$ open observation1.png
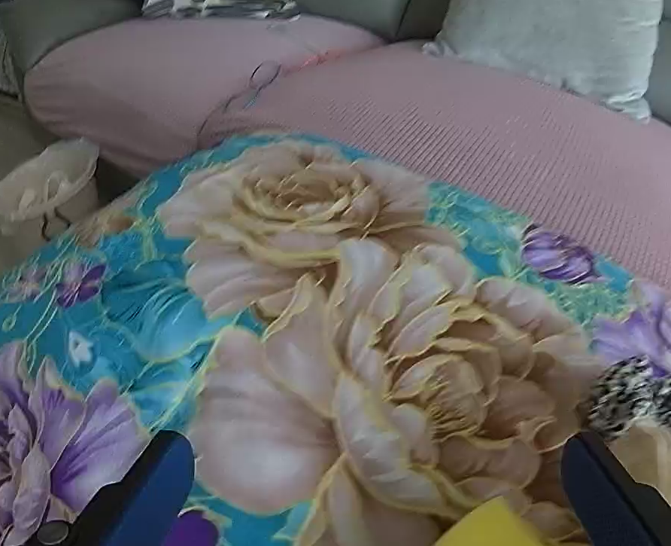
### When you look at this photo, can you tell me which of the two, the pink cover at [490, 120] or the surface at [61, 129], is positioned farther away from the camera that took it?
The surface at [61, 129].

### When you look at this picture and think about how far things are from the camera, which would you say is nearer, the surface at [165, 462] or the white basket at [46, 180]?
The surface at [165, 462].

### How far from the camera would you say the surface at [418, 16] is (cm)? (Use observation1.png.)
93.3 centimeters.

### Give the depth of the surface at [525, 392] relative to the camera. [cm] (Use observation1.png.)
26.1 centimeters.

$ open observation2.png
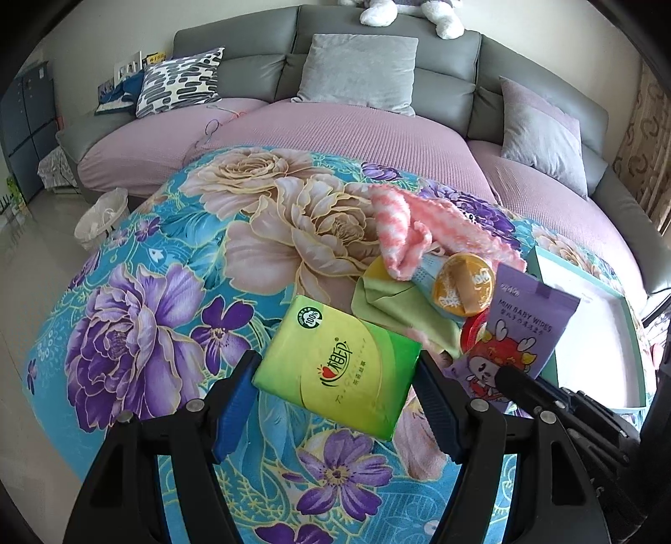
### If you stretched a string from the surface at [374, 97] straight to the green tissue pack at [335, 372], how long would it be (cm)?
86.1 centimeters.

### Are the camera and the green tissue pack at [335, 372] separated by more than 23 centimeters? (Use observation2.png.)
No.

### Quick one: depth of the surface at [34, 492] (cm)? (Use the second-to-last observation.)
20.0 centimeters.

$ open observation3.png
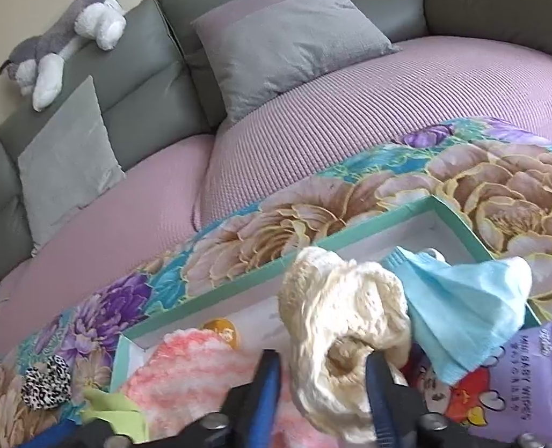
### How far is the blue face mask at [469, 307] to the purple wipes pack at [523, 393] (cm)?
4.6 centimeters.

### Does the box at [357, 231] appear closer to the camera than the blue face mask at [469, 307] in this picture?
No.

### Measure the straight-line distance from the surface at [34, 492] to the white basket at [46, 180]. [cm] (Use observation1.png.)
81.1 centimeters.

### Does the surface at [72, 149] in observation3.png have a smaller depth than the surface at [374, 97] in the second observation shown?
No.

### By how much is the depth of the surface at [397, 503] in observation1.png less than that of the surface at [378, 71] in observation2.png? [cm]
40.6 centimeters.

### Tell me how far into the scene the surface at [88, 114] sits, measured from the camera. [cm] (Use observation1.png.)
81.9 centimeters.

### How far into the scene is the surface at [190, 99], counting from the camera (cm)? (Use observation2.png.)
71.1 centimeters.

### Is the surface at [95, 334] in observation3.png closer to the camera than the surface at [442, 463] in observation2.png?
No.

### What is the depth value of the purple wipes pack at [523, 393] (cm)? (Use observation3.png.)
9.4 centimeters.

